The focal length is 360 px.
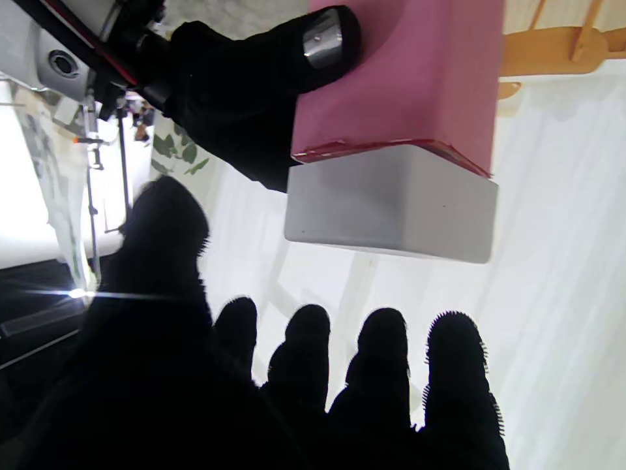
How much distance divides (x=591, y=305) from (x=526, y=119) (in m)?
0.213

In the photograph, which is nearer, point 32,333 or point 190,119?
point 190,119

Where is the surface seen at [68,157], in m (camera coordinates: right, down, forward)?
(-0.917, -0.289, 1.270)

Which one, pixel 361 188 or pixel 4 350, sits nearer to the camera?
pixel 361 188

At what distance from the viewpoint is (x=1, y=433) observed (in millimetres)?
2626

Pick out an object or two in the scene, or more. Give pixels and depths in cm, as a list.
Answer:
- scraper (401, 85): 10.9 cm

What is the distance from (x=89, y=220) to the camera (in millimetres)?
1417

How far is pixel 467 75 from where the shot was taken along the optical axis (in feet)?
0.371

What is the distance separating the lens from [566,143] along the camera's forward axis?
396mm

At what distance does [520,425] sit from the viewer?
393 millimetres

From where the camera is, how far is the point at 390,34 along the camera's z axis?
11.2 centimetres

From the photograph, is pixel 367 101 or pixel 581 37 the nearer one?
pixel 367 101

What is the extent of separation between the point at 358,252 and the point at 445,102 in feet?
1.606

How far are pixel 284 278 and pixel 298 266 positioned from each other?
48 millimetres

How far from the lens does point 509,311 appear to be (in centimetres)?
41.4

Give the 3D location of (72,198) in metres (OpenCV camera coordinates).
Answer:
(-0.963, -0.148, 1.359)

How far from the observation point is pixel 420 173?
105mm

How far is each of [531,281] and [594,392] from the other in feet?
0.379
